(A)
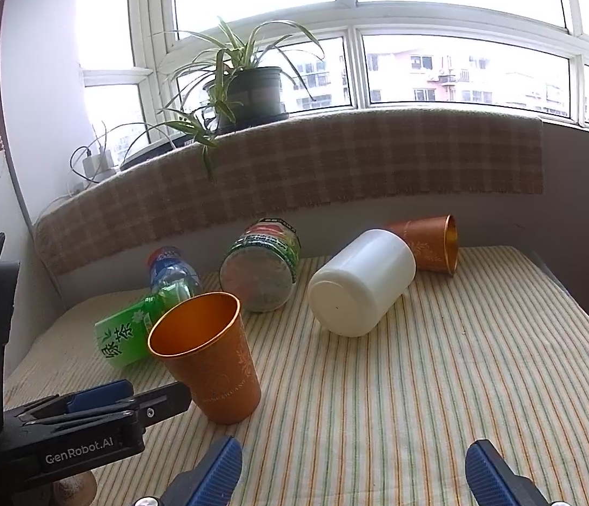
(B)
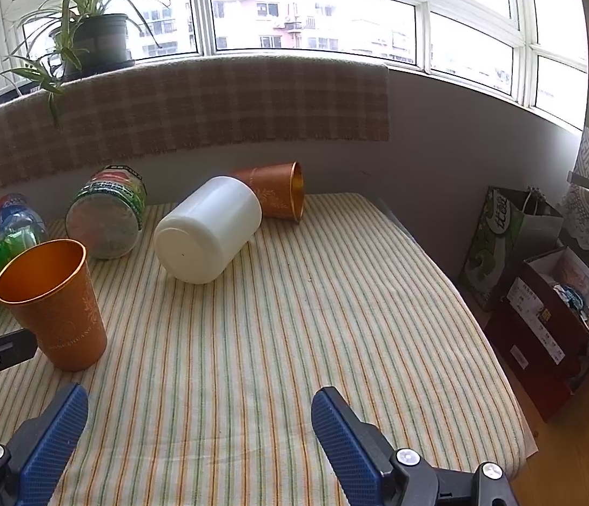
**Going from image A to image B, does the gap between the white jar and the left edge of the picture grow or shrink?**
shrink

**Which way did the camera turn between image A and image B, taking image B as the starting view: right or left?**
left

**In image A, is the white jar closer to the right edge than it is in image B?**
yes

